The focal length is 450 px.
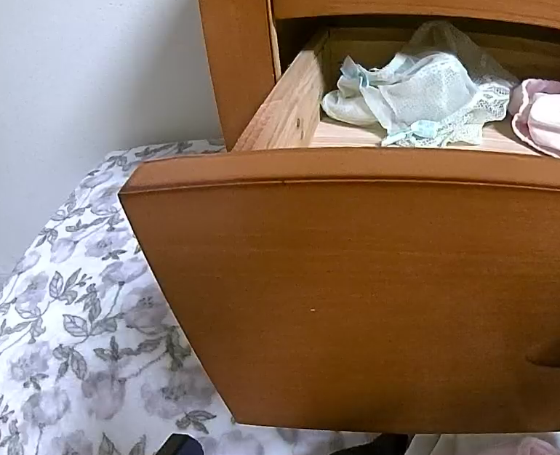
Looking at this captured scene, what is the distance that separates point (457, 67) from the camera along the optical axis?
29.1 centimetres

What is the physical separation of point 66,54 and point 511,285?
879 mm

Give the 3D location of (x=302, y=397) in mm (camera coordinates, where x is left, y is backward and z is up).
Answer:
(-9, -189, -75)

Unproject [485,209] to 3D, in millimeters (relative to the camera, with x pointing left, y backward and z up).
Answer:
(-54, -110, 6)

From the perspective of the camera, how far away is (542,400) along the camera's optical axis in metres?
0.16

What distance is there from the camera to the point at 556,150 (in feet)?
0.91

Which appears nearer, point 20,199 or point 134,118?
point 134,118

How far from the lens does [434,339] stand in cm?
14.7

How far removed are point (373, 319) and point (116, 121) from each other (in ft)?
2.64

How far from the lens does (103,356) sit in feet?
1.43

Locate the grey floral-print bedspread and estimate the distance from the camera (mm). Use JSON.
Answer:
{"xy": [60, 366], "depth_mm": 435}

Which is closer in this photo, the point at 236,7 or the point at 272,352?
the point at 272,352

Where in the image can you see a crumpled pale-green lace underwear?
(424, 94)

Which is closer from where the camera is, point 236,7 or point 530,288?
point 530,288

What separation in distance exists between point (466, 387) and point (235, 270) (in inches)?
4.18

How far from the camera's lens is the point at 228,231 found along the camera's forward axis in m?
0.14

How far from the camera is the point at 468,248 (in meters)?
0.12

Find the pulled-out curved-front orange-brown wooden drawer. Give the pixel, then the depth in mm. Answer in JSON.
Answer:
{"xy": [504, 294], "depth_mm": 127}

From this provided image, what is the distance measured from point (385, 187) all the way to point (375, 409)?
0.12 meters

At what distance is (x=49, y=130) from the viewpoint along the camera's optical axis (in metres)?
0.87
